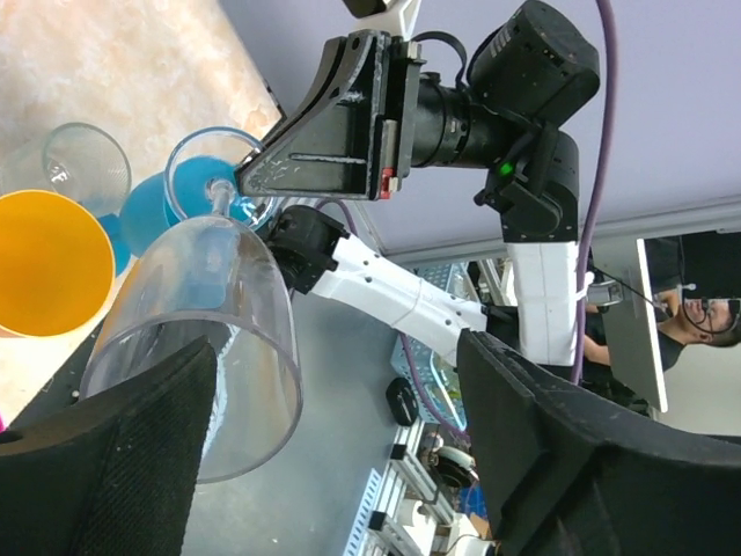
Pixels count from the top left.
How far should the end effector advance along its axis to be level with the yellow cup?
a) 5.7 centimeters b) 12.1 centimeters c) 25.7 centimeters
b

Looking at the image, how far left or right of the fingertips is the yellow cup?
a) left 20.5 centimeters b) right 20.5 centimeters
a

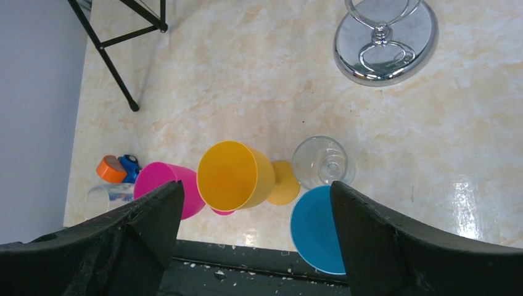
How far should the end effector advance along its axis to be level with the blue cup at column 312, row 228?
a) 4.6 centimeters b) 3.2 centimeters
b

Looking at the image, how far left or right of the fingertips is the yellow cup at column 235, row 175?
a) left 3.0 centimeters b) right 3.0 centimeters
a

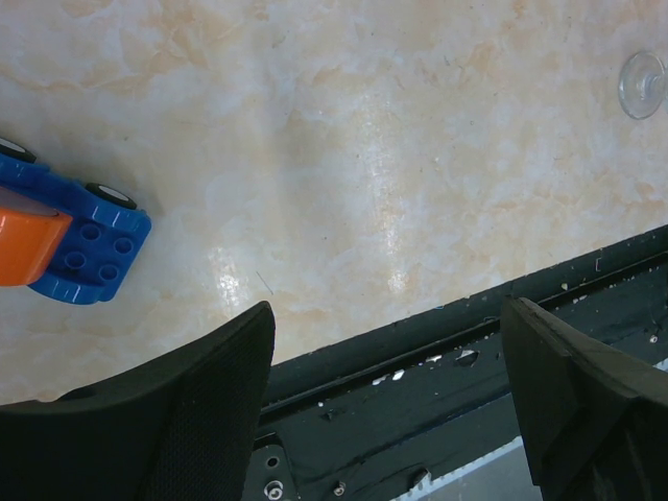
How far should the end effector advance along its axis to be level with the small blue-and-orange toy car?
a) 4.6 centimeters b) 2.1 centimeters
a

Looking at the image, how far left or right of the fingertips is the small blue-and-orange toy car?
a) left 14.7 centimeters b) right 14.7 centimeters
a

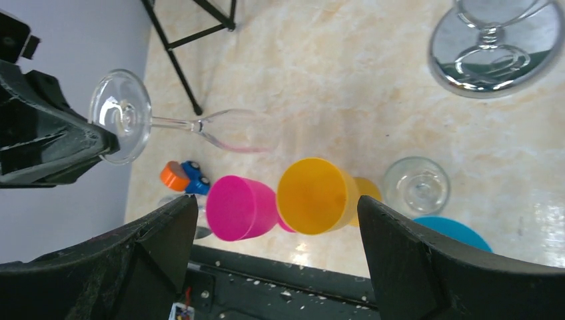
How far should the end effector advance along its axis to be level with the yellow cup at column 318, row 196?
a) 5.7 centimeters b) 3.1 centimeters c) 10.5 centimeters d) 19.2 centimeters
c

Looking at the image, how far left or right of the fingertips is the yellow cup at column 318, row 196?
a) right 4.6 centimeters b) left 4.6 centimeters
a

